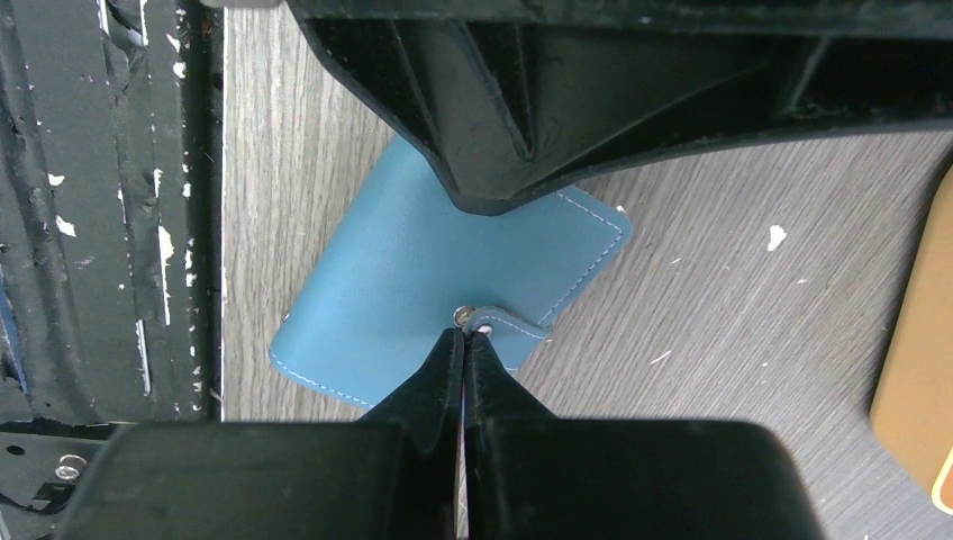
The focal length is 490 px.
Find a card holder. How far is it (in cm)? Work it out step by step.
Pixel: (416, 270)
Edges: (340, 225), (540, 342)
Apparent span = √((540 - 340)² + (342 - 225)²) = 232 px
Actual span ≈ 7.3 cm
Distance from the camera = focal length × actual span / apparent span = 490 × 7.3 / 232 = 15.4 cm
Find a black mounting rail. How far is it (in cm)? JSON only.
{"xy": [101, 225], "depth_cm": 15.2}
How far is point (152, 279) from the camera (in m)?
0.166
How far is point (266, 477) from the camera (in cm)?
3.1
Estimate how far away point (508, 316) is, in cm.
15.1
